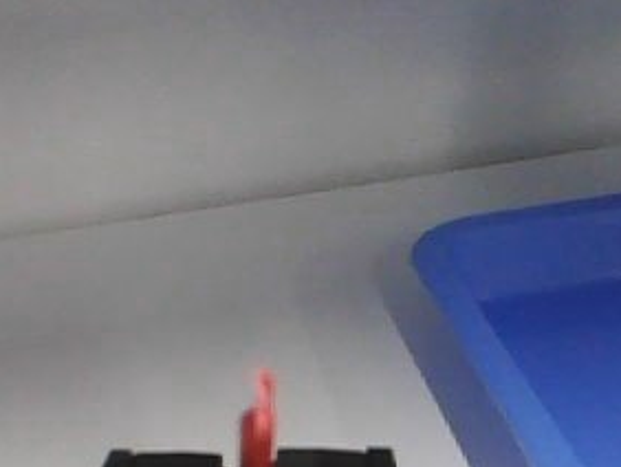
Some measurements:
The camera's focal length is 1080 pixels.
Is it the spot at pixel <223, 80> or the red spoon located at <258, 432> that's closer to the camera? The red spoon located at <258, 432>
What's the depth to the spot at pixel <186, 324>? Around 465mm
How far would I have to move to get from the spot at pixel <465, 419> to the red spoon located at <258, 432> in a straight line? Around 293mm
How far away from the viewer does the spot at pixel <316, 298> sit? Around 476mm
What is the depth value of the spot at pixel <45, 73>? Around 533mm
